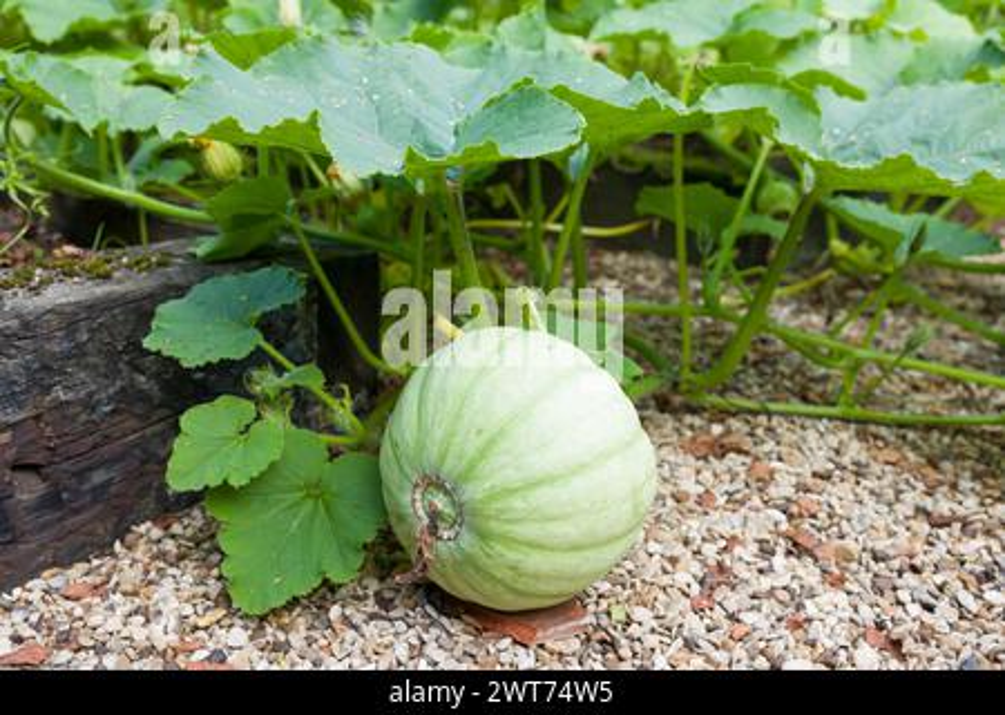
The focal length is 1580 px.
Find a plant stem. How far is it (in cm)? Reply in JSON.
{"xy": [682, 233], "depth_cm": 159.3}
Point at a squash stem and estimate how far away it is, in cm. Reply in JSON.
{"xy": [760, 300], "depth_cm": 150.7}
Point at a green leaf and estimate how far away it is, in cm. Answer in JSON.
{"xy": [376, 108], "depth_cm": 124.9}
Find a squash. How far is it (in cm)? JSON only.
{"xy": [514, 470], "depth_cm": 115.2}
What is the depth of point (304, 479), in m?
1.27
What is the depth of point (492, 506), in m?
1.16
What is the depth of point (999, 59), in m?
1.61
